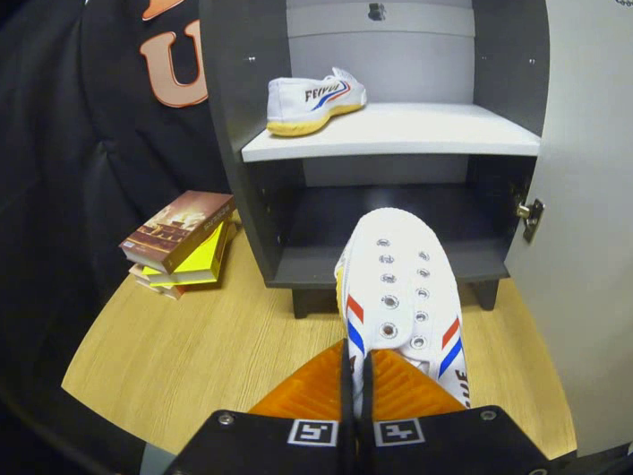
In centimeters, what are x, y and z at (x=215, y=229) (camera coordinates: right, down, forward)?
(-21.7, -1.6, 60.2)

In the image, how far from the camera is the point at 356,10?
35.2 cm

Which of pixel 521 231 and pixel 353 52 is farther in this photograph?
pixel 353 52

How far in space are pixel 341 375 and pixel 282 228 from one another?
0.348m

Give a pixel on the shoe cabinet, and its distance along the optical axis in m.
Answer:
(234, 67), 0.248 m

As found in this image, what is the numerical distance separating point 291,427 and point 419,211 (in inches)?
18.83

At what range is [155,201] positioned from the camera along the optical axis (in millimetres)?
864

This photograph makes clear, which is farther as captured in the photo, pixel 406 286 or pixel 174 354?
pixel 174 354

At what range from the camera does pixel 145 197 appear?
855 mm

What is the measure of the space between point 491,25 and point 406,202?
400 mm

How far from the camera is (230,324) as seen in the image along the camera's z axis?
0.485m

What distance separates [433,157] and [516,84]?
273 mm

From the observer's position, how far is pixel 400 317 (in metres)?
0.138

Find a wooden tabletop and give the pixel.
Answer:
(198,355)

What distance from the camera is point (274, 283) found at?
0.392 m

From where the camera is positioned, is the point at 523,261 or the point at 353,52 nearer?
the point at 523,261

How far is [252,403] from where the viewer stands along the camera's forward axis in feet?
1.170

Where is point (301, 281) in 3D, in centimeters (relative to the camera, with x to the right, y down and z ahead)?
(-2.1, 6.7, 38.5)

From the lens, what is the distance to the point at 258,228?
345mm

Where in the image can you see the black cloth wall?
(46, 157)
